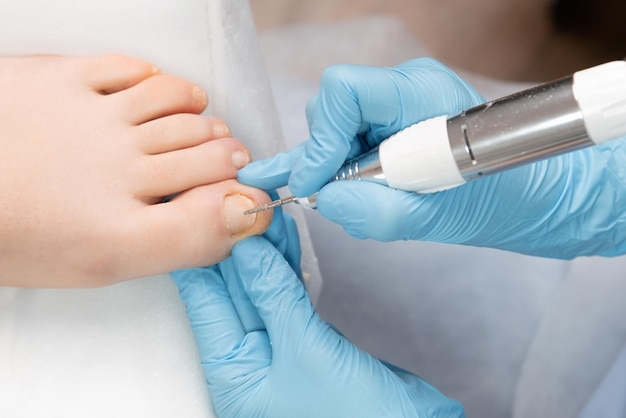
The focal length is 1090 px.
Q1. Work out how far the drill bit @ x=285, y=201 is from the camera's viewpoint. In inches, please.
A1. The depth of the drill bit @ x=285, y=201 is 16.7 inches.

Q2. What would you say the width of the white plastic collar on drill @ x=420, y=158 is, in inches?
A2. To fit around the white plastic collar on drill @ x=420, y=158, the fingers should spread 1.0 inches.

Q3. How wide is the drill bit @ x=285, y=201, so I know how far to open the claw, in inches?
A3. The true width of the drill bit @ x=285, y=201 is 0.1 inches.

